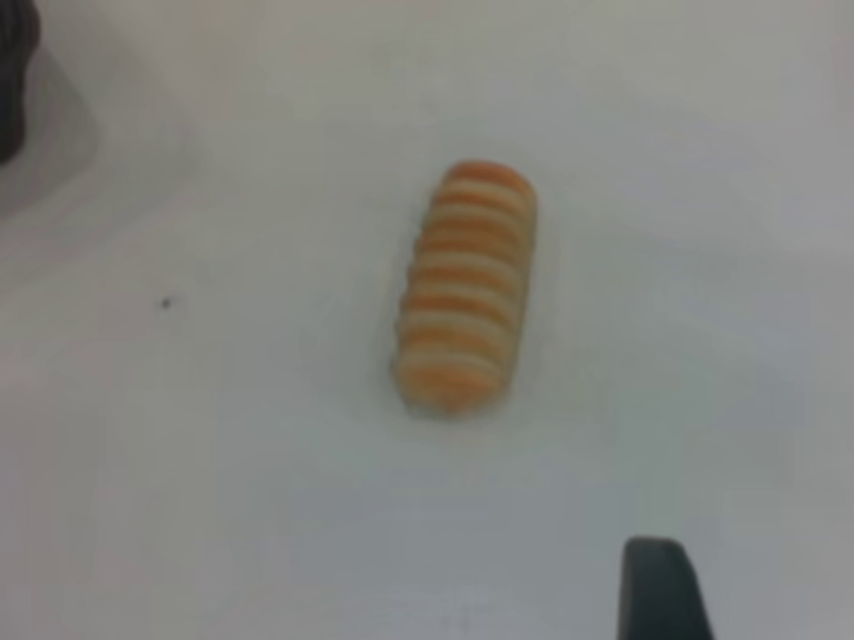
1. need width of the bread
1. 6.5cm
2. 10.5cm
3. 17.2cm
1
2. Depth estimate for the bread, please.
1. 95.1cm
2. 23.5cm
3. 47.3cm
4. 11.7cm
3
